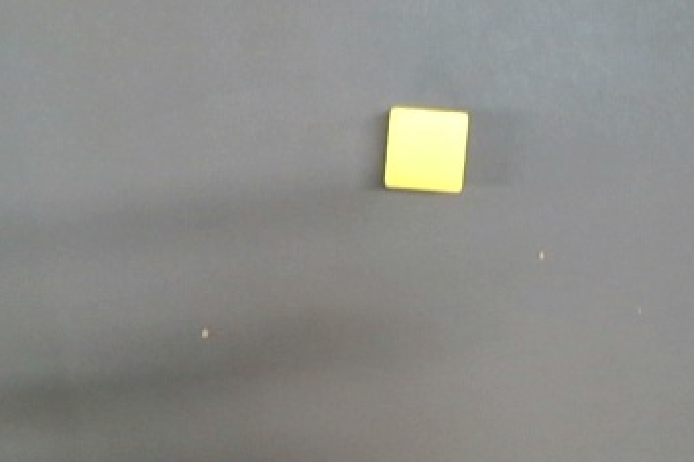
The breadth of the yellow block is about 53 mm.
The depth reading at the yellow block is 477 mm.
